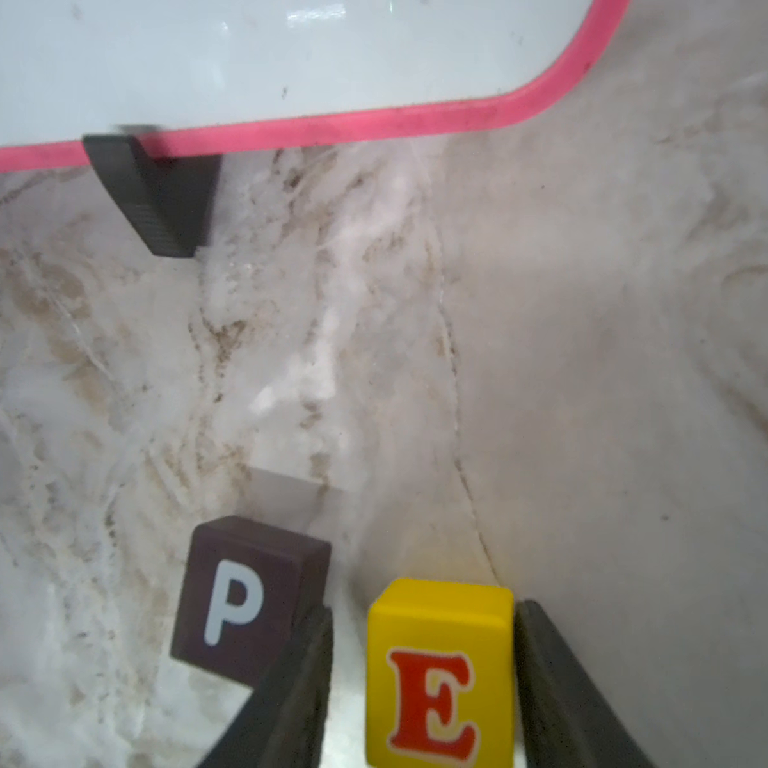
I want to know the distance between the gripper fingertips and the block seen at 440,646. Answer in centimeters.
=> 1.4
